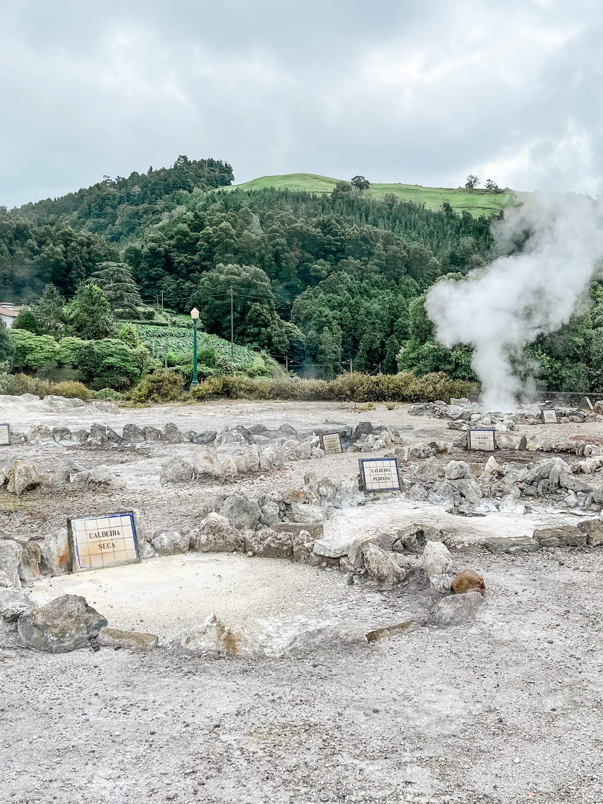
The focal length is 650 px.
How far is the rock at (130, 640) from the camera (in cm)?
421.5
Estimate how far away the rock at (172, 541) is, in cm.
621.1
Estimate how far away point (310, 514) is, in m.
7.270
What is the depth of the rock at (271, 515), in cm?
703.5
